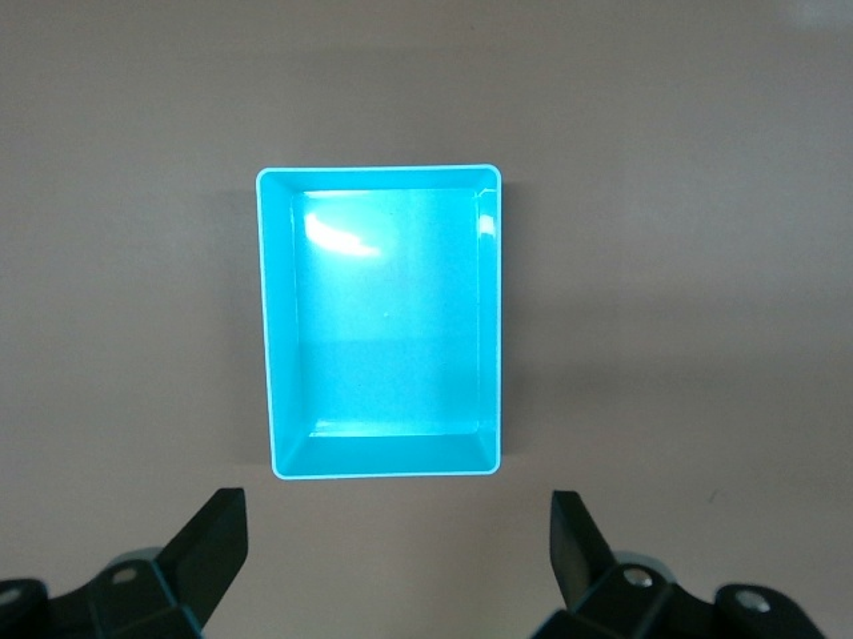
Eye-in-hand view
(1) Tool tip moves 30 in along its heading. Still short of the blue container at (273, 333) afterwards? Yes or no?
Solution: no
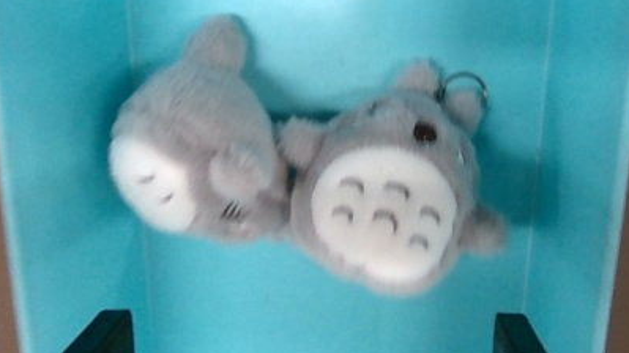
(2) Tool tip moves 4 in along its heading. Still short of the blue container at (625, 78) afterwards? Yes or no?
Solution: no
